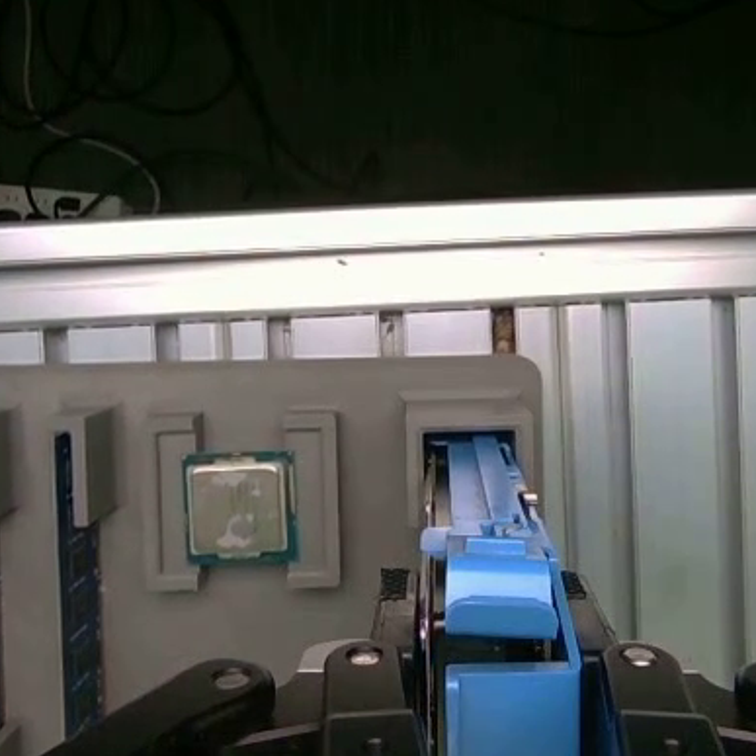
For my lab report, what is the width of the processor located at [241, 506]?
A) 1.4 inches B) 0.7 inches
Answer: A
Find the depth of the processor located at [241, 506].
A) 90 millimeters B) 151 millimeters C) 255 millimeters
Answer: C
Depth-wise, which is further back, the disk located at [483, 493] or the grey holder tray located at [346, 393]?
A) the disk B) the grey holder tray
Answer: B
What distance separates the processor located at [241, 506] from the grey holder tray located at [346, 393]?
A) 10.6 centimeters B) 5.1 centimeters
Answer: B
